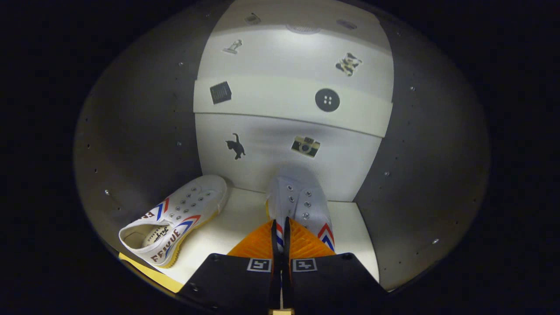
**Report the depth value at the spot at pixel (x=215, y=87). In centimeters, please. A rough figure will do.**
19 cm

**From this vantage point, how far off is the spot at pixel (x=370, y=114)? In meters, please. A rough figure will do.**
0.19 m

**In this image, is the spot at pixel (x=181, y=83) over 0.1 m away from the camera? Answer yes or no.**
yes

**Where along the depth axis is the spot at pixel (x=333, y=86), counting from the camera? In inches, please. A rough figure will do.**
7 in

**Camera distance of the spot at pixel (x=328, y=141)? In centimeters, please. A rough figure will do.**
22 cm

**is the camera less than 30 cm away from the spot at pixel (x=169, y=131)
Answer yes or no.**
yes

